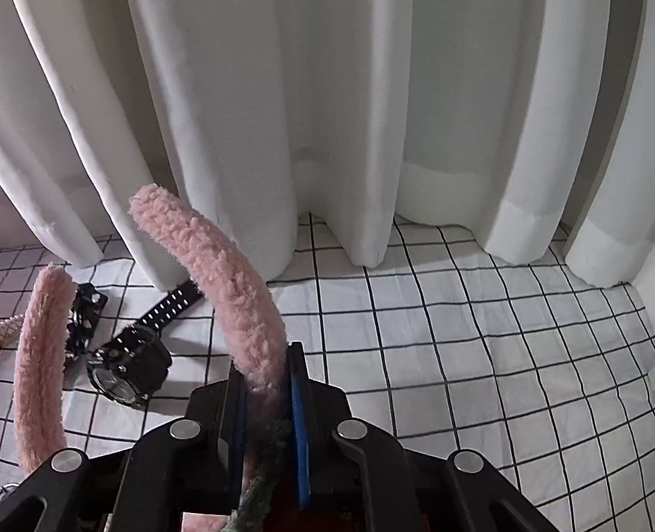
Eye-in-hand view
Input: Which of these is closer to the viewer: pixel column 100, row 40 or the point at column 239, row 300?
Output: The point at column 239, row 300.
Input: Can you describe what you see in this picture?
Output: Your black gripper is around a fuzzy pink item on a white cloth with a black grid pattern, with a black watch to the left and pale curtains behind.
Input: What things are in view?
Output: Fuzzy pink item, black watch, curtains, checked cloth, gripper
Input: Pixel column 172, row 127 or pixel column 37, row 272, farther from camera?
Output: Pixel column 37, row 272.
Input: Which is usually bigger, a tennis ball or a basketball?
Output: A basketball
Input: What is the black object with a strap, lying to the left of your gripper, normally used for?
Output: Telling the time
